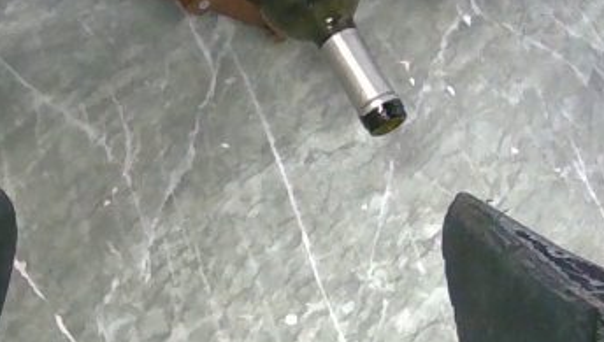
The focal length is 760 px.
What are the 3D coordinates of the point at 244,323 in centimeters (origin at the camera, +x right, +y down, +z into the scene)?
(-3.7, 9.8, 49.6)

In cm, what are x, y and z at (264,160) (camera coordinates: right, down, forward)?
(-2.8, -0.8, 54.7)

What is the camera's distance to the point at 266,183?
539 mm

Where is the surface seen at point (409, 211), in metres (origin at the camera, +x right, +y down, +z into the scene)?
(0.077, 0.028, 0.554)

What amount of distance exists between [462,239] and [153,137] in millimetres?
423

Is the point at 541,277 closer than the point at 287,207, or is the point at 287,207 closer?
the point at 541,277

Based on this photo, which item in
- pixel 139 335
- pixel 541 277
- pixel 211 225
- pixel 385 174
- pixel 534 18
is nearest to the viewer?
pixel 541 277

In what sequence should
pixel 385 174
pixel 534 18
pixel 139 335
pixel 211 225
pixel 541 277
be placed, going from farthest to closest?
1. pixel 534 18
2. pixel 385 174
3. pixel 211 225
4. pixel 139 335
5. pixel 541 277

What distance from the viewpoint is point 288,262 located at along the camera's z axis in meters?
0.519

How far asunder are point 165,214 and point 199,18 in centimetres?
16.5

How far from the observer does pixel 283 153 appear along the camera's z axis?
55.2 centimetres

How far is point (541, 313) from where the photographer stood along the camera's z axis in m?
0.100

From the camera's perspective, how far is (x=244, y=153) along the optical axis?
0.545m

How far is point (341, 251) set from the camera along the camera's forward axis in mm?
531

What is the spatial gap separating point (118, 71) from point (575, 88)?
369 mm

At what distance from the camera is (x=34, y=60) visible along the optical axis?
541mm

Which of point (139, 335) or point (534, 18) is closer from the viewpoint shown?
point (139, 335)

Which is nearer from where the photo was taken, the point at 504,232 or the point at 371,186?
the point at 504,232

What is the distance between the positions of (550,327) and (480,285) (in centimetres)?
3.0

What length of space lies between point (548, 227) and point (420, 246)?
0.102 metres

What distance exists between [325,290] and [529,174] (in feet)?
0.618

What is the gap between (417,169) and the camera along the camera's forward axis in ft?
1.869

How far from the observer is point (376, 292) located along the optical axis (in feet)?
1.719
